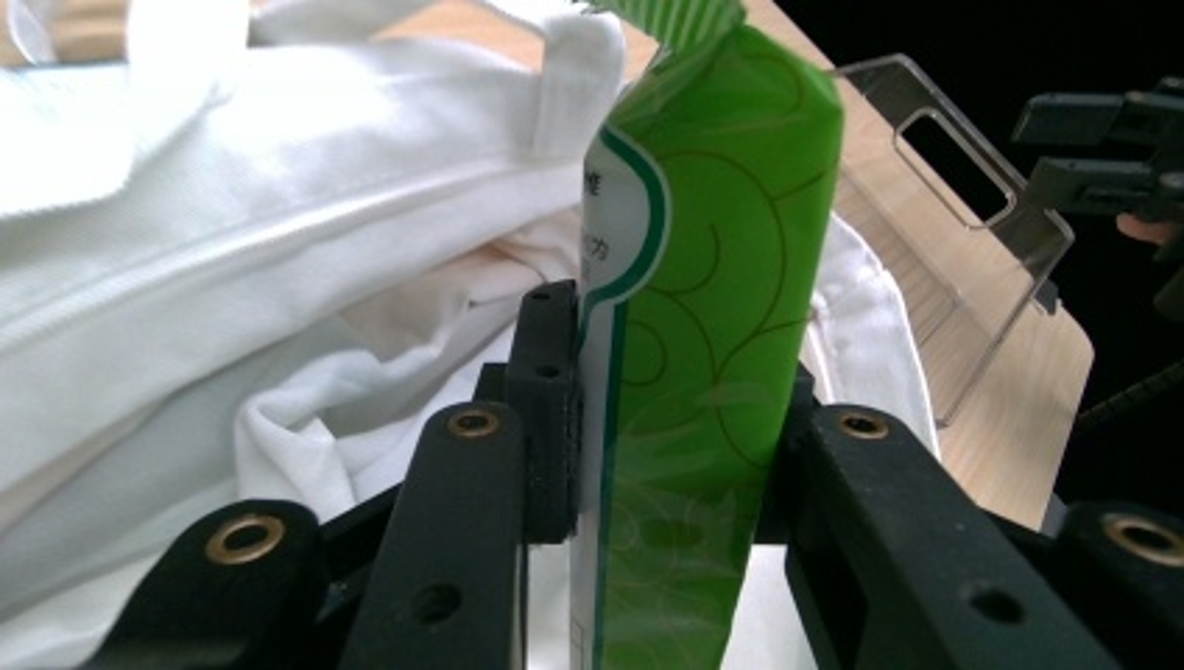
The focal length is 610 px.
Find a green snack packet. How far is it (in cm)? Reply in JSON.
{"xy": [713, 154], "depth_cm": 6.6}
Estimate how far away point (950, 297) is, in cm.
42.2
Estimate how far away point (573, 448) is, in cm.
8.4
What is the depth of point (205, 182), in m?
0.138
